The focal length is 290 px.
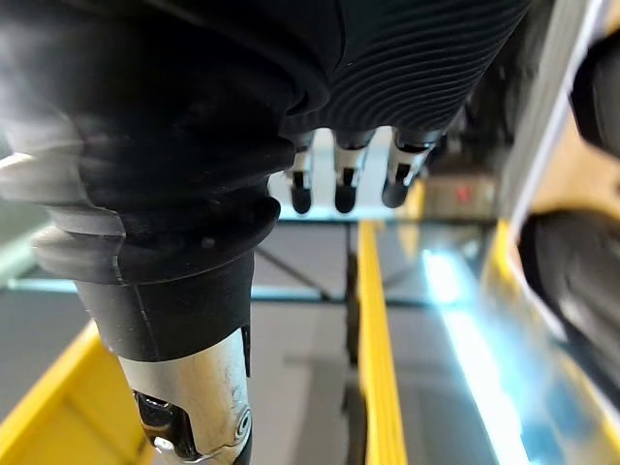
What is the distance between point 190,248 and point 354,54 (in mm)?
56

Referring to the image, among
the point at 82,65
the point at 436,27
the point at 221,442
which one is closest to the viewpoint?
the point at 82,65

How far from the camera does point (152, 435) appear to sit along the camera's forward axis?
0.084 meters

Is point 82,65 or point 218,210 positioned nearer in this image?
point 82,65

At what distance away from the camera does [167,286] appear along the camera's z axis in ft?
0.215

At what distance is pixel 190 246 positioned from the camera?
60 mm

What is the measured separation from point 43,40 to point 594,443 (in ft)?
1.282

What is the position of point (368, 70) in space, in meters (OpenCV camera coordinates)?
(0.016, -0.043, 0.072)

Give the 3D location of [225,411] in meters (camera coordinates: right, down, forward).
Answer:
(-0.023, 0.051, 0.089)

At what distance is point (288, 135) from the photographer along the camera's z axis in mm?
99

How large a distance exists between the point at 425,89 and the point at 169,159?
0.233 ft

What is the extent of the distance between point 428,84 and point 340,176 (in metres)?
0.084

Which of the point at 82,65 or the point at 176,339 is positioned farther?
the point at 176,339

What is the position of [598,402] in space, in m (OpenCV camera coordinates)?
(0.245, 0.131, 0.235)

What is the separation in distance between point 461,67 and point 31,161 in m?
0.096

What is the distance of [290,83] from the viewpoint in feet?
0.202

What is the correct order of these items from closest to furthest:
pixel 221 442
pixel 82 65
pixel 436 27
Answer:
1. pixel 82 65
2. pixel 436 27
3. pixel 221 442

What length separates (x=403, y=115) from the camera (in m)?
0.093

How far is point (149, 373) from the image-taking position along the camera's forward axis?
0.077 m

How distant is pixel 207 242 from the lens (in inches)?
2.44

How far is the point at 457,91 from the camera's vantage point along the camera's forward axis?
0.085 metres

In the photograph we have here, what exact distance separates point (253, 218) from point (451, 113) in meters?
0.076
